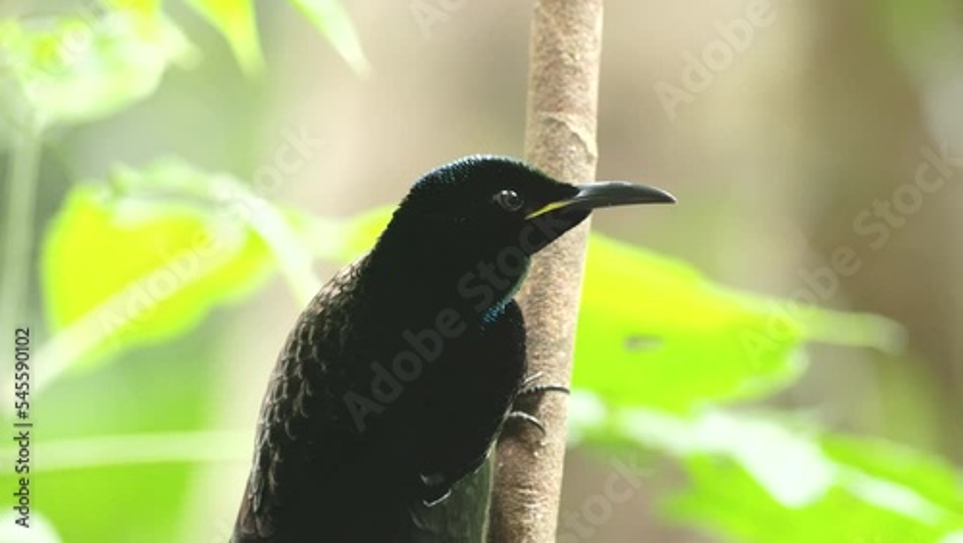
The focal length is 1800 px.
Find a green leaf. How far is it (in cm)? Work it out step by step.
Location: (694, 332)
Endpoints: (578, 324), (886, 347)
Size in pixels = √((886 - 578)² + (347 - 324)²) = 309 px
Real size ≈ 11.0 cm
Depth = focal length · real size / size in pixels = 1800 · 11.0 / 309 = 64.1 cm
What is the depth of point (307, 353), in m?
0.572
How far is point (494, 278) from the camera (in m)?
0.556
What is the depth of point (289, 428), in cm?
56.1
